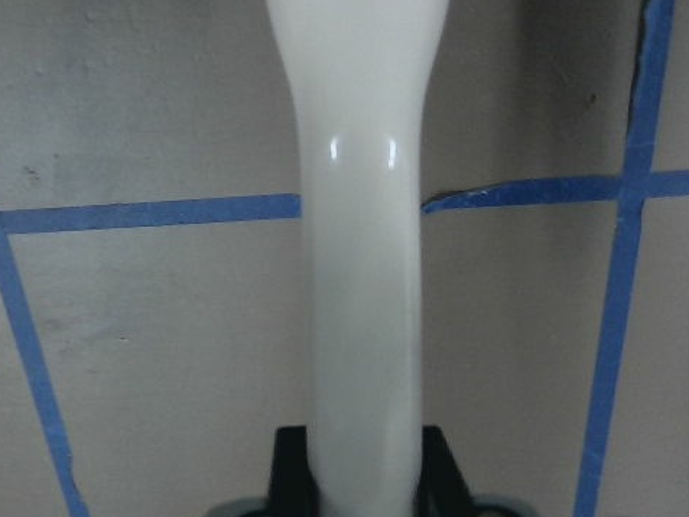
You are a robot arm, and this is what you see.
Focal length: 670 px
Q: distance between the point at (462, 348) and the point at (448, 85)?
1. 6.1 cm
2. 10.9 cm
2
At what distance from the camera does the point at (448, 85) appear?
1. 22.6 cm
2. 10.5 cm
1
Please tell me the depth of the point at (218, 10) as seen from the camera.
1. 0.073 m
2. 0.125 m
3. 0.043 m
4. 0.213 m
4
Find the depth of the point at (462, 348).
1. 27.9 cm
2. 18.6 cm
1
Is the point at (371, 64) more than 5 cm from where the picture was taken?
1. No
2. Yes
2
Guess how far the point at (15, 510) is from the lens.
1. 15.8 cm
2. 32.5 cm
2
